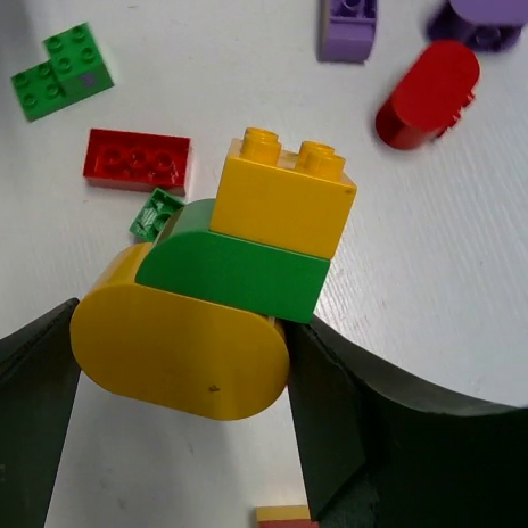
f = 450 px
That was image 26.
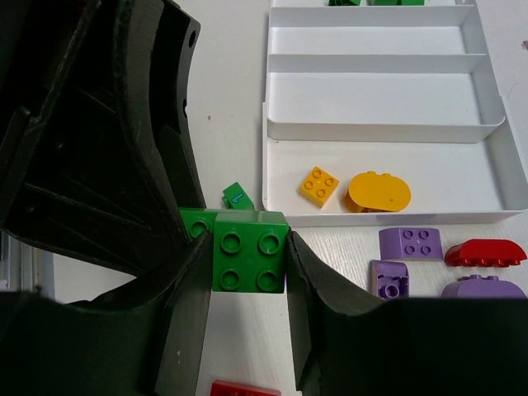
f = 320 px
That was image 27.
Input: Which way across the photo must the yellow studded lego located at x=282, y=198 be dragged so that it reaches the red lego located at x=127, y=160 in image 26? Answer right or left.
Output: Left.
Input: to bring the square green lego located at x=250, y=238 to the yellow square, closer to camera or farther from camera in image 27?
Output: Farther.
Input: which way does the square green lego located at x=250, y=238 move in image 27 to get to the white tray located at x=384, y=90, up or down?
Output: Up.
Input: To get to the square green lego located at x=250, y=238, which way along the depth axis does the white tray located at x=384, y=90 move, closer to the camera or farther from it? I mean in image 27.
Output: Closer.
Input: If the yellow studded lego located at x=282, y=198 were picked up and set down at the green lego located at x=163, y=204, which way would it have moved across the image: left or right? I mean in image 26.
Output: Left.
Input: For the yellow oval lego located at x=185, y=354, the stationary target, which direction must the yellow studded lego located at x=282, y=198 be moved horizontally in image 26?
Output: Left.
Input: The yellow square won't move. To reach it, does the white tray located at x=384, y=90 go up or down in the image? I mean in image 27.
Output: Down.
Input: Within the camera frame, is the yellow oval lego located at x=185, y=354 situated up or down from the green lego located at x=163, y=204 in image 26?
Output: Down.
